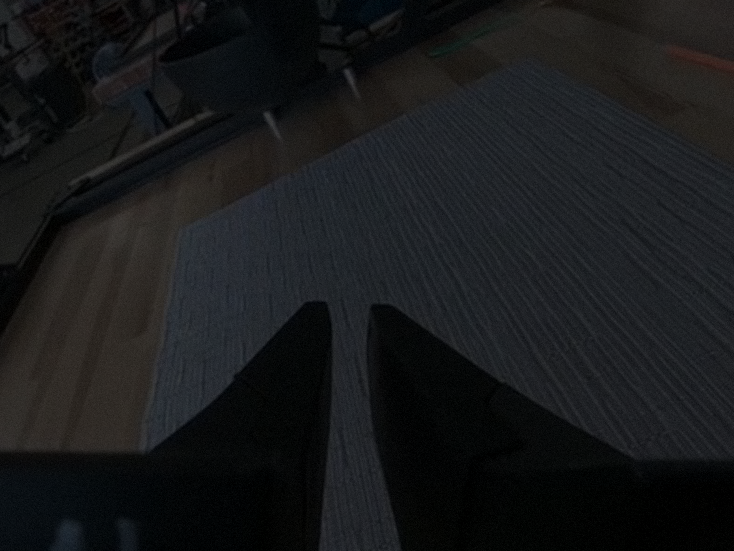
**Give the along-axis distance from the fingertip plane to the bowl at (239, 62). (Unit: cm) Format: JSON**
{"value_cm": 37.3}

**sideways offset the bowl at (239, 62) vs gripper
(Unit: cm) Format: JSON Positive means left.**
{"left_cm": 5.9}

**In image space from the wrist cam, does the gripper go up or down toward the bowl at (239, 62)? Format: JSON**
{"value": "up"}

